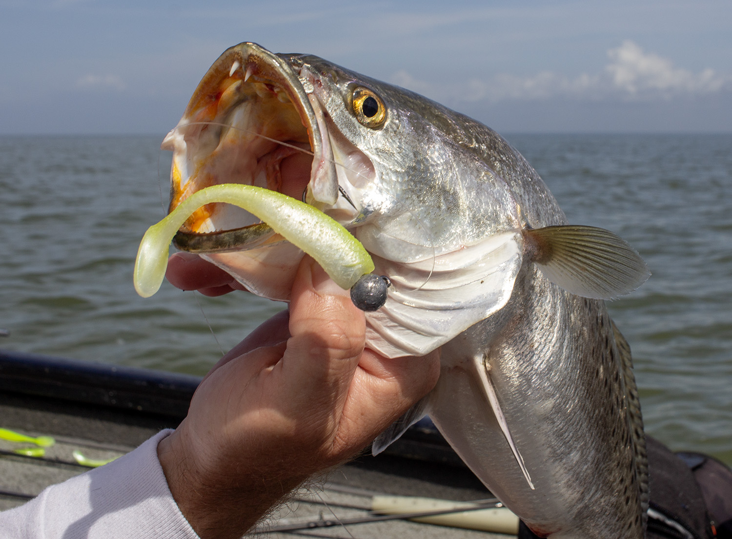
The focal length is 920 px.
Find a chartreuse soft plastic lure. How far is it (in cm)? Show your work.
Pixel: (270, 212)
Endpoints: (147, 232), (362, 245)
Size in the image = sqrt((362 - 147)^2 + (245 - 232)^2) = 215 px
Real size: about 8.5 cm
Depth = focal length * real size / size in the image = 920 * 8.5 / 215 = 36.4 cm
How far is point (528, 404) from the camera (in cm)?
51.8
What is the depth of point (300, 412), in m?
0.414
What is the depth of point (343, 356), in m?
0.403
